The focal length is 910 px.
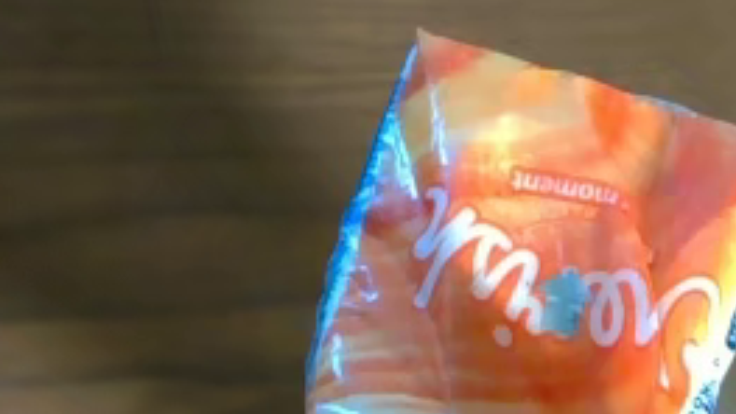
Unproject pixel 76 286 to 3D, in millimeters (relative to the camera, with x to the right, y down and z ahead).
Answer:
(-67, 19, 223)

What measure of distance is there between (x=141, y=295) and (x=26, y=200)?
0.04 meters

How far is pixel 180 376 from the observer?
0.770ft

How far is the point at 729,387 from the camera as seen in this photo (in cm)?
38.2

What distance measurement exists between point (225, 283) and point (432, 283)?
160 millimetres

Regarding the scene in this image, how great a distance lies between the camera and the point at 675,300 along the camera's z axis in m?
0.09

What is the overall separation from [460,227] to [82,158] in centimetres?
15.6

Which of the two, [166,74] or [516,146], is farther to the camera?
[166,74]

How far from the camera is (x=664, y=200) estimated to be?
0.09 m

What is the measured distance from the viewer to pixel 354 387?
89 mm

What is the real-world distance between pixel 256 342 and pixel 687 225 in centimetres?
17.1

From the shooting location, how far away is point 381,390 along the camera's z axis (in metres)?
0.09

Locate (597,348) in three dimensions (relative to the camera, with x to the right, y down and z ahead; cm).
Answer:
(2.2, 1.4, 8.7)

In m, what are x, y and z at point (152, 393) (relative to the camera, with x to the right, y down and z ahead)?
(-0.051, 0.045, 0.230)

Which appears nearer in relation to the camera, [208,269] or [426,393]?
[426,393]

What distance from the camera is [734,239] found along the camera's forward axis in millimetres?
93

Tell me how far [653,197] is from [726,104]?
349 millimetres

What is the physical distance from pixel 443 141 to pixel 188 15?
0.550 ft

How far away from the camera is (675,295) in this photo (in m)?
0.09

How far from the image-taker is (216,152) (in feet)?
0.82
